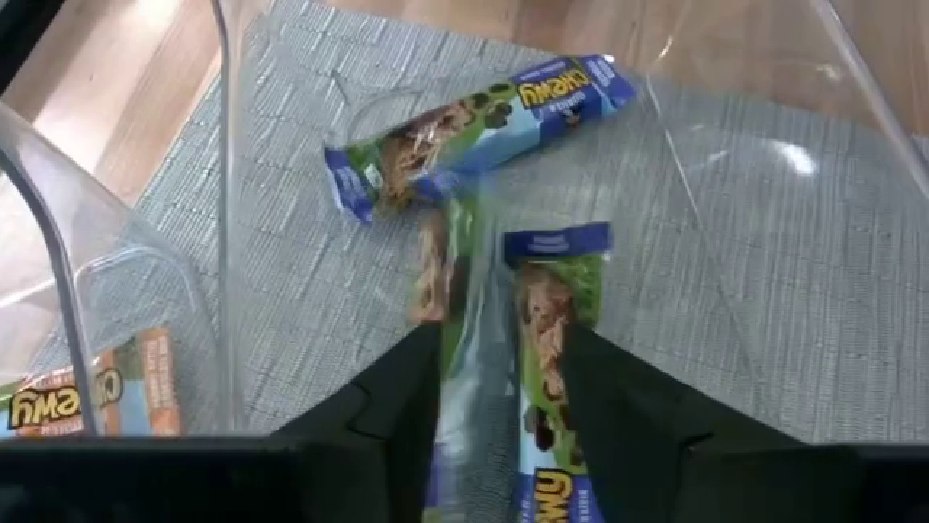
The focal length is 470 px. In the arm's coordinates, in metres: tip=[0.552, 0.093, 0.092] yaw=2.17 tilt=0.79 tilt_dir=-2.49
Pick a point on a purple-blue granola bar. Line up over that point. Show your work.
Purple-blue granola bar: pixel (552, 314)
Spot straight below the gripper: (505, 397)
Error right in the picture ≈ 0.016 m
Error up in the picture ≈ 0.024 m
Picture right, in the arm's axes = (cos(yaw), sin(yaw)) = (cos(2.17), sin(2.17)) = (-0.564, 0.826)
Picture up, in the arm's axes = (-sin(yaw), cos(yaw)) = (-0.826, -0.564)
Move = error right × picture right + error up × picture up = 0.016 × (-0.564, 0.826) + 0.024 × (-0.826, -0.564) = (-0.029, 0.000) m
New position = tip + move = (0.552, 0.093) + (-0.029, 0.000) = (0.523, 0.093) m
Length of the move = √((-0.029)² + 0.000²) = 0.029 m
Already lined up (within 0.02 m)? 0.029 ≥ 0.02, so no
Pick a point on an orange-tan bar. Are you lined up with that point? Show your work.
Orange-tan bar: pixel (115, 395)
Spot straight below the gripper: (505, 397)
Error right in the picture ≈ -0.138 m
Error up in the picture ≈ -0.002 m
Picture right, in the arm's axes = (cos(yaw), sin(yaw)) = (cos(2.17), sin(2.17)) = (-0.564, 0.826)
Picture up, in the arm's axes = (-sin(yaw), cos(yaw)) = (-0.826, -0.564)
Move = error right × picture right + error up × picture up = -0.138 × (-0.564, 0.826) + (-0.002) × (-0.826, -0.564) = (0.079, -0.113) m
New position = tip + move = (0.552, 0.093) + (0.079, -0.113) = (0.631, -0.020) m
Length of the move = √(0.079² + (-0.113)²) = 0.138 m
Lined up (within 0.02 m)? 0.138 ≥ 0.02, so no
